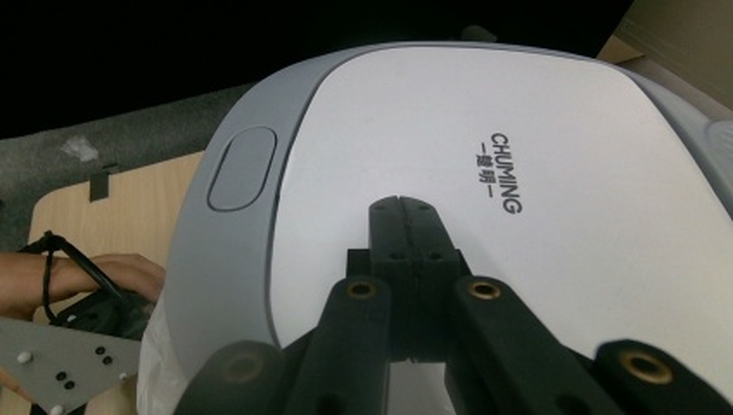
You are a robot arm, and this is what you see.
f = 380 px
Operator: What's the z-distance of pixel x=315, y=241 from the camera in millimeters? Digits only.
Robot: 101
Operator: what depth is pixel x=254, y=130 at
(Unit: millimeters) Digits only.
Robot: 148
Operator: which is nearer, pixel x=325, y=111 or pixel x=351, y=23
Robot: pixel x=325, y=111
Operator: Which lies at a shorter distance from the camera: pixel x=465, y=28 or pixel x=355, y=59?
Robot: pixel x=355, y=59
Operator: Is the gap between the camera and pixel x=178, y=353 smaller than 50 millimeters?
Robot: No.
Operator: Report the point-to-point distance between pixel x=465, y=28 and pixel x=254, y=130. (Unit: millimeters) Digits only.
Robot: 1686
